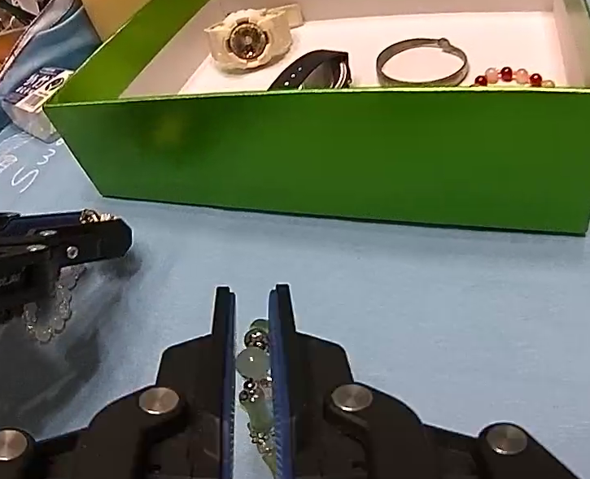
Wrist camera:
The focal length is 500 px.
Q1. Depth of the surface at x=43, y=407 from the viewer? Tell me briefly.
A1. Roughly 20.5 centimetres from the viewpoint.

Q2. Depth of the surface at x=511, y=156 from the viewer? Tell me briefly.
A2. Roughly 17.1 centimetres from the viewpoint.

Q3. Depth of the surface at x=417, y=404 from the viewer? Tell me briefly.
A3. Roughly 16.9 centimetres from the viewpoint.

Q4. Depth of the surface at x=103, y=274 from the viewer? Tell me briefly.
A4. Roughly 25.3 centimetres from the viewpoint.

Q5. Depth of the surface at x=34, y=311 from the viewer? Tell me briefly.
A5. Roughly 24.5 centimetres from the viewpoint.

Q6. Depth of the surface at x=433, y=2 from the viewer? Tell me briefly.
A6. Roughly 32.5 centimetres from the viewpoint.

